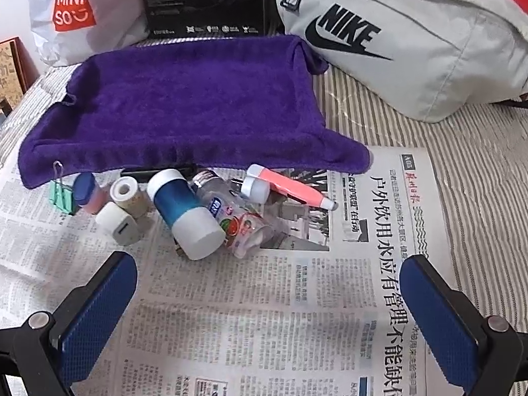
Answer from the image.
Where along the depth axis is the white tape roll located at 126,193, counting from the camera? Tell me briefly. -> Looks like 275 mm.
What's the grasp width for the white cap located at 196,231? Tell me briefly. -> Somewhere near 34 mm.
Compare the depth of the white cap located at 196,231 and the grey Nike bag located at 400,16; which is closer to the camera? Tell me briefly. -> The white cap is nearer the lens.
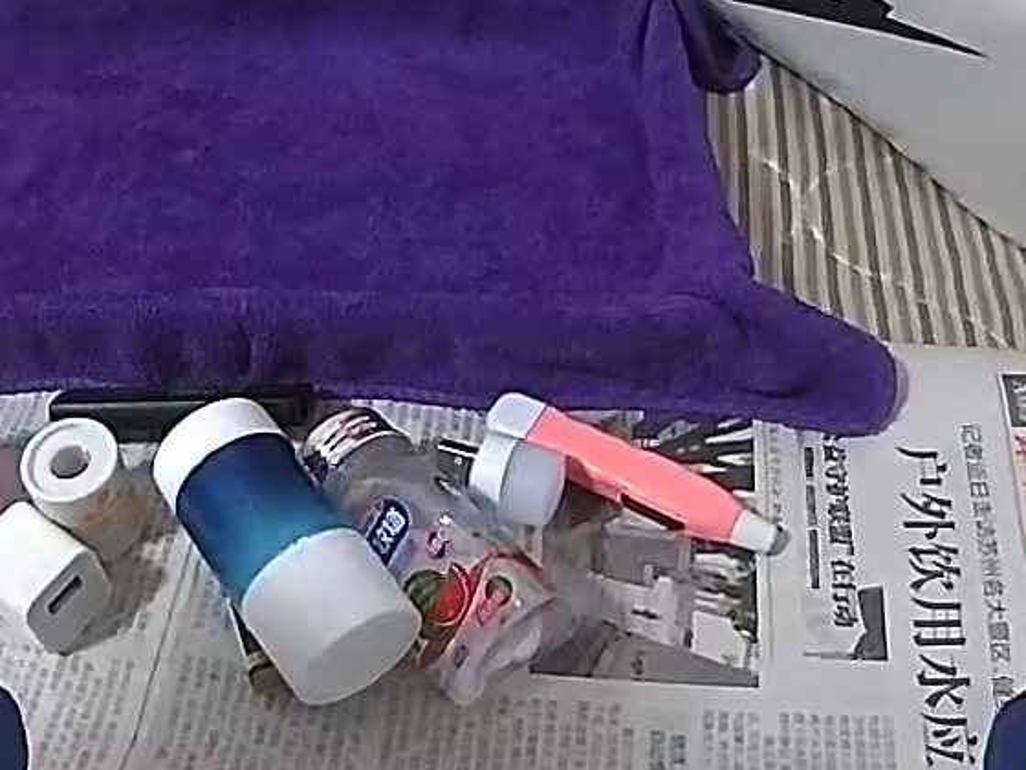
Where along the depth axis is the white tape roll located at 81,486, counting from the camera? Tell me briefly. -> Looks like 288 mm.
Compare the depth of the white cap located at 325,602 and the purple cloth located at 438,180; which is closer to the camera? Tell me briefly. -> The white cap is nearer the lens.
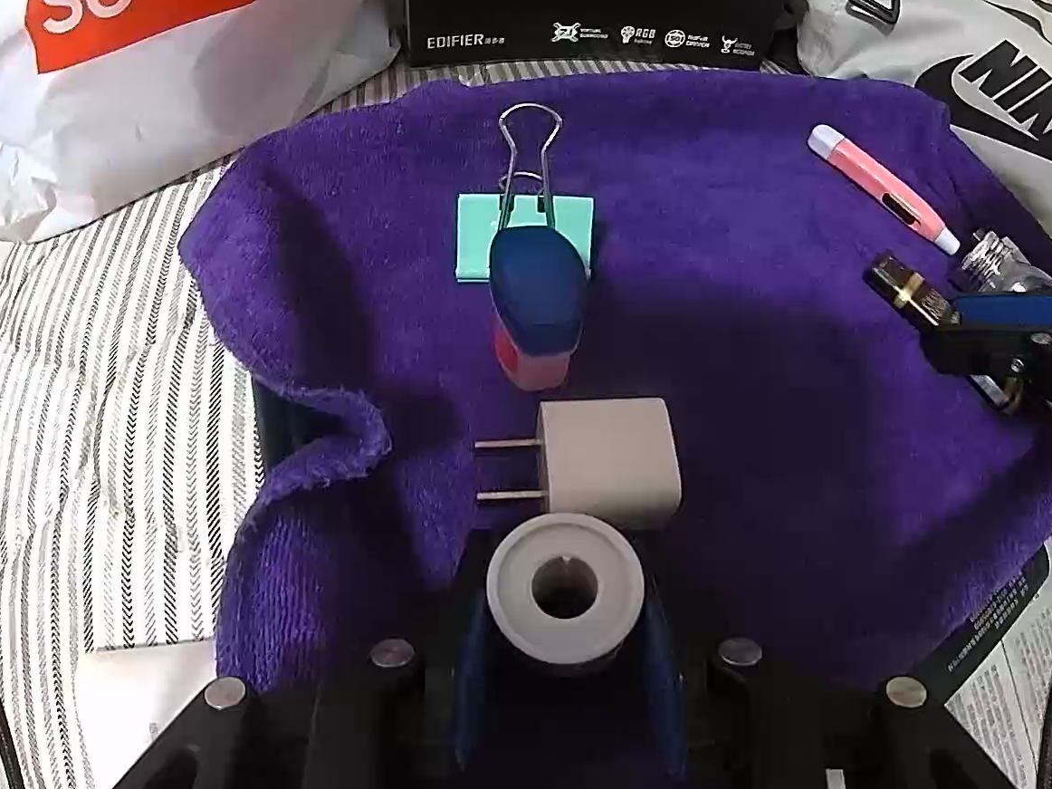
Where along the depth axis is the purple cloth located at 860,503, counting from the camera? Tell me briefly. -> Looks like 146 mm.
